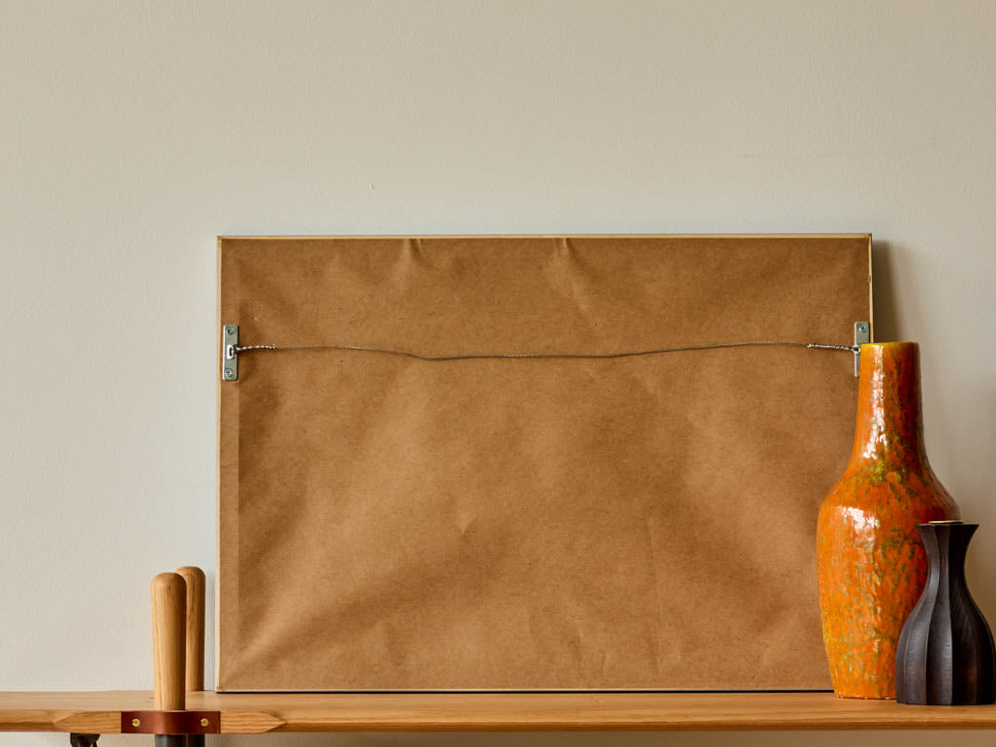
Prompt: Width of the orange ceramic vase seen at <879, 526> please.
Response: About 0.10 m

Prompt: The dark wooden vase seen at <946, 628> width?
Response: About 0.06 m

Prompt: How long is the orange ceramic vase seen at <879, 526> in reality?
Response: About 0.27 m

